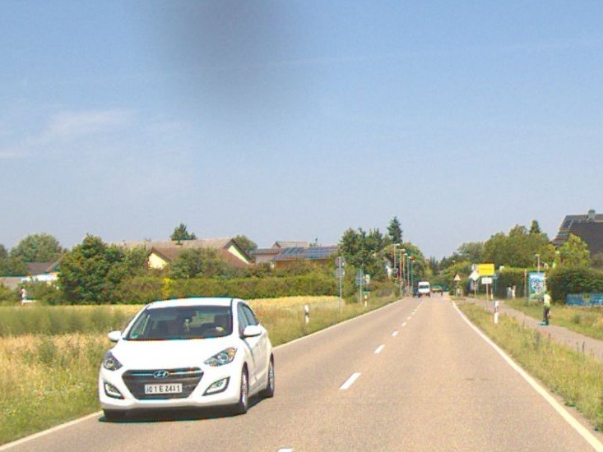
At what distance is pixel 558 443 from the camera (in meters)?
13.0

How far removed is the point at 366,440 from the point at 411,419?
2063 mm

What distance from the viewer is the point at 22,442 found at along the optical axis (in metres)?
14.7

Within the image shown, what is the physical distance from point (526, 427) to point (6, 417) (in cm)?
618

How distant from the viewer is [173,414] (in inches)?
687

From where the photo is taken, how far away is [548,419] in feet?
50.6

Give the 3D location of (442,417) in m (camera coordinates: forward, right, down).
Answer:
(15.79, 1.69, 2.19)

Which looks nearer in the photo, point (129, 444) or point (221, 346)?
point (129, 444)

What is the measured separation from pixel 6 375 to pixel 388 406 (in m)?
6.99

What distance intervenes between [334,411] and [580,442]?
4.35m

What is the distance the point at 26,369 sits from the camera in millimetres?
21900

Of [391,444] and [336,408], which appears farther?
[336,408]

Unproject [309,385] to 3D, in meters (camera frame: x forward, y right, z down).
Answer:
(21.78, 0.13, 2.48)

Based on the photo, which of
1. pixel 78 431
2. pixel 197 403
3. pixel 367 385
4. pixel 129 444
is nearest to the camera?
pixel 129 444

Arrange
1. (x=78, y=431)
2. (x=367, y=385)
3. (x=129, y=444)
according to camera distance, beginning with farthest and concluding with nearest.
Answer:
(x=367, y=385) → (x=78, y=431) → (x=129, y=444)

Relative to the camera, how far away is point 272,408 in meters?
17.7

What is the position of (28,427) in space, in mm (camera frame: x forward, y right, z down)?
(15763, -3128, 2232)

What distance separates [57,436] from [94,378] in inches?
283

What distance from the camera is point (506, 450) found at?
1247cm

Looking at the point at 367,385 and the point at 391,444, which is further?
the point at 367,385

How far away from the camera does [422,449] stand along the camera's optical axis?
1262cm

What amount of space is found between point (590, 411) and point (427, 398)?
3.07 meters

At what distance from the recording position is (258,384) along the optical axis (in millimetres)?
18096
